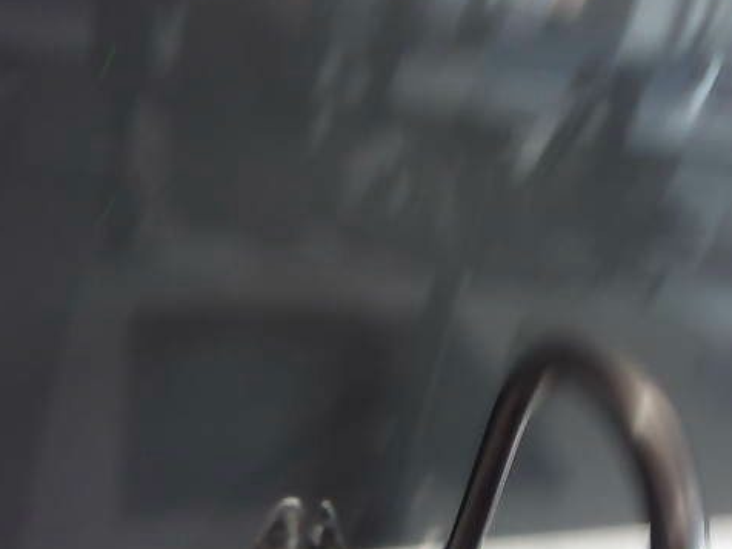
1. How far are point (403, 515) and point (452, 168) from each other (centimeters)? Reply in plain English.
Around 32.5 cm, point to point.
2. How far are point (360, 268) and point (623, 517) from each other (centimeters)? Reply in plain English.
Around 41.6 cm, point to point.
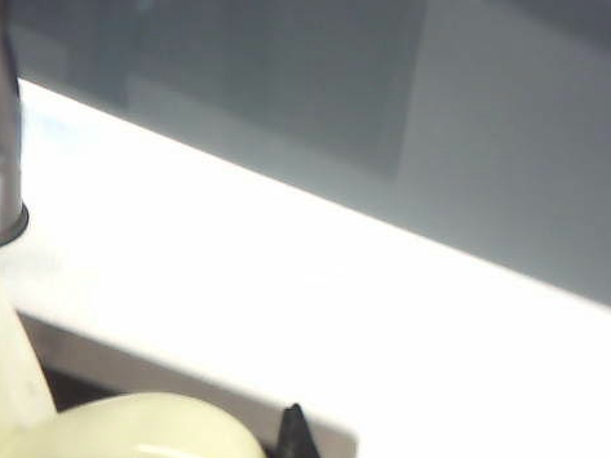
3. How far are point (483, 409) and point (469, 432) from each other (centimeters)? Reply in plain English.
Around 2.2 cm, point to point.
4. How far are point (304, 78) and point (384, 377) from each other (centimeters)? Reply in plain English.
Around 19.2 cm, point to point.
